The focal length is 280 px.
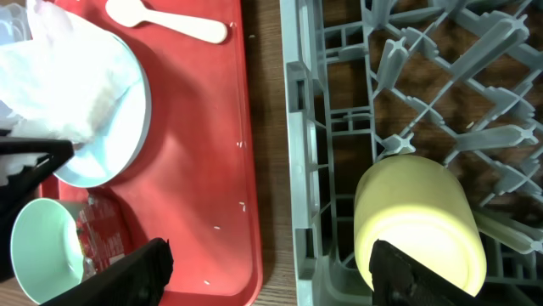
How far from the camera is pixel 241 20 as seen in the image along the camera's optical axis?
266 millimetres

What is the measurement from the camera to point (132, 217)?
31.9 cm

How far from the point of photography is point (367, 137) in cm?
23.4

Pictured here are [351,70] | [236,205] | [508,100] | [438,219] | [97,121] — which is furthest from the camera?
[97,121]

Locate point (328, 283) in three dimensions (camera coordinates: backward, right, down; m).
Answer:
(-0.184, 0.040, 0.088)

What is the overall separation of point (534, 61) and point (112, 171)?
14.96 inches

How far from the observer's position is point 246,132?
0.261 metres

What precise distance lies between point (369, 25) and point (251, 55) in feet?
0.368

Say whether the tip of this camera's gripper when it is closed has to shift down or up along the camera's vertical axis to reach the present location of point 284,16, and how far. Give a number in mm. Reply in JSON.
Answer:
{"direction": "up", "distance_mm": 114}

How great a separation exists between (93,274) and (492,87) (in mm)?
376

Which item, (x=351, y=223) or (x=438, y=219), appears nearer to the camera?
(x=438, y=219)

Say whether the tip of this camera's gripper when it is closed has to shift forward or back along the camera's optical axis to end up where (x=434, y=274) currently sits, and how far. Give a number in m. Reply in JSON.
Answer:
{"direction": "back", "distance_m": 0.028}

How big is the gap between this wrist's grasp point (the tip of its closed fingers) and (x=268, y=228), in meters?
0.176

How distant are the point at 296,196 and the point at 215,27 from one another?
20.5cm

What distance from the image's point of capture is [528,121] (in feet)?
0.618

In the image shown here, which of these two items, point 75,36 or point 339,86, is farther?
point 75,36

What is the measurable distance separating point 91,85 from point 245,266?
24.8 centimetres

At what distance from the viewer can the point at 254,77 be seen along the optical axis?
273mm

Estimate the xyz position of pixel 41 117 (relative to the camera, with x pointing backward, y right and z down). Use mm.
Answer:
(-295, -246, -37)

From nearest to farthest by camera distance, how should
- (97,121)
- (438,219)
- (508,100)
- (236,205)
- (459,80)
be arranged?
(438,219), (508,100), (459,80), (236,205), (97,121)

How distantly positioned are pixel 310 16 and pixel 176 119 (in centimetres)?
17.9

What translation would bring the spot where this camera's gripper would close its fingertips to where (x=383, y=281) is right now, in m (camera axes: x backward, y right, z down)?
(0.011, 0.036, 0.005)

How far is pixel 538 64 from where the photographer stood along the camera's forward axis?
0.625 ft

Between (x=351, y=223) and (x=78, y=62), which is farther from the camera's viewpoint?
(x=78, y=62)

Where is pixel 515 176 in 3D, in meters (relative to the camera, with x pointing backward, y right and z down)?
(-0.177, 0.161, 0.016)

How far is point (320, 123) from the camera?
0.696 ft

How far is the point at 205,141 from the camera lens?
28.7 cm
